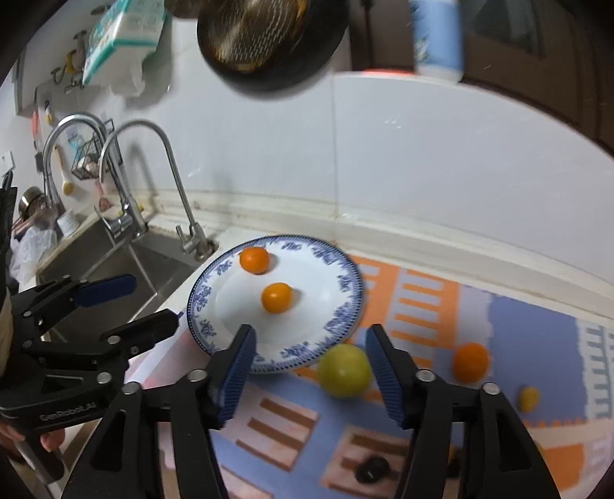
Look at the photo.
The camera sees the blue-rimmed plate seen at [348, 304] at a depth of 26 cm.
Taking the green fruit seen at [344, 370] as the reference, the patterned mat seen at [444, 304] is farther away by 8 cm.
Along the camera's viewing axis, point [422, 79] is 19 cm out.
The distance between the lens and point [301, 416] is 17 cm.
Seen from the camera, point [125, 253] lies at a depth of 46 cm.
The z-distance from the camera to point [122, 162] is 54 cm.
